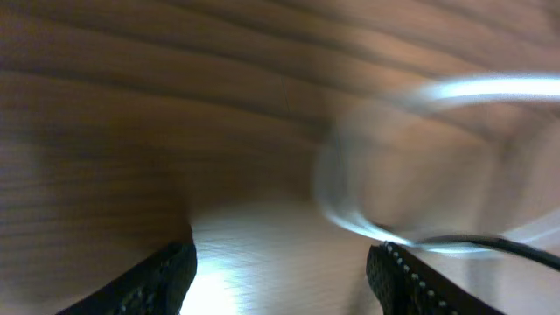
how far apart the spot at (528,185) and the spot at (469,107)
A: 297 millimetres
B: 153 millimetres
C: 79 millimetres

C

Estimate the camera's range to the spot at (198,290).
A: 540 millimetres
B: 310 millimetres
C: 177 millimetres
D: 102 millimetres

D

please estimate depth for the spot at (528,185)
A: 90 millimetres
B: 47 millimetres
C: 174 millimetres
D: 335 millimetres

C

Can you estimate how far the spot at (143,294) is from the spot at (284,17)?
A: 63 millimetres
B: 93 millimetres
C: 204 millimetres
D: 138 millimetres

B

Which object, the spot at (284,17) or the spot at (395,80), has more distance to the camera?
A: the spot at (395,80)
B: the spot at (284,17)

A

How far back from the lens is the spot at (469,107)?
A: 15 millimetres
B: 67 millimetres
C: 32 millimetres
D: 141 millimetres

D

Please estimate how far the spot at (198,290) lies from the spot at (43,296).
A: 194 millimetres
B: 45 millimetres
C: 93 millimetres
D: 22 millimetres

B

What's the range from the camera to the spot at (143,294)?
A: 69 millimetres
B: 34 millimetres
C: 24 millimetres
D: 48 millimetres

A

